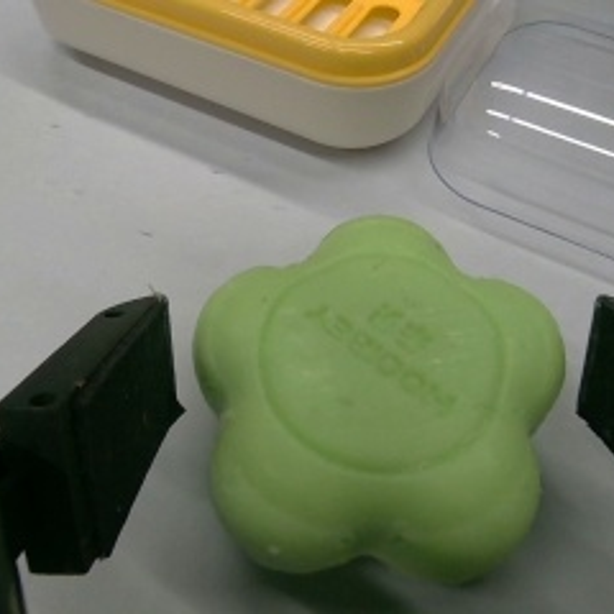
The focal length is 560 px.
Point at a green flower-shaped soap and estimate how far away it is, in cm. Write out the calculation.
Position in the image: (377, 395)
Edges: (200, 385), (549, 407)
Span in pixels = √((549 - 200)² + (407 - 385)²) = 350 px
Physical span ≈ 5.6 cm
Distance = focal length × physical span / span in pixels = 560 × 5.6 / 350 = 9.0 cm
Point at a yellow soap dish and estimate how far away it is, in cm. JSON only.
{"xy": [277, 52], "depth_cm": 13.4}
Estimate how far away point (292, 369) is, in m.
0.087
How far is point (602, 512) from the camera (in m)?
0.110
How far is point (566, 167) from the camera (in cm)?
15.7
